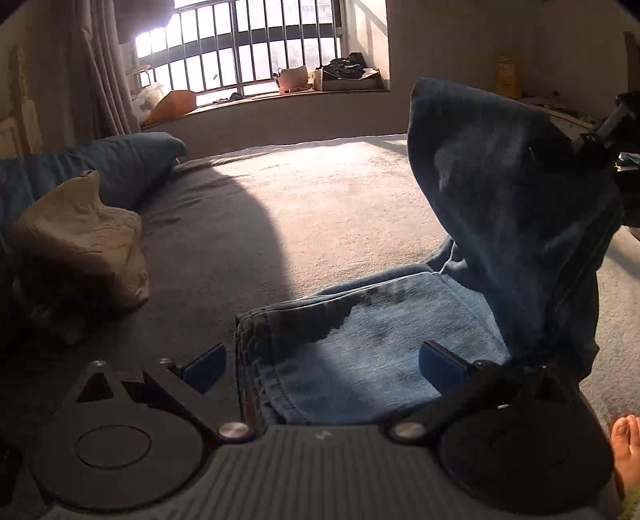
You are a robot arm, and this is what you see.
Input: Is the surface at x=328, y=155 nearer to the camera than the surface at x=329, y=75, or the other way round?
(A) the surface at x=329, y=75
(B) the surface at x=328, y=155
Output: B
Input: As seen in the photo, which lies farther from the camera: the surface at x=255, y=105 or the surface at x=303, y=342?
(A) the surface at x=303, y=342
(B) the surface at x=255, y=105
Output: B
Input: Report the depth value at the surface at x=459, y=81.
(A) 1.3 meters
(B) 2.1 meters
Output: A
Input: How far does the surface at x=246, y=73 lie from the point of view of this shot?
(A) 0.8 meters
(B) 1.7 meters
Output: B
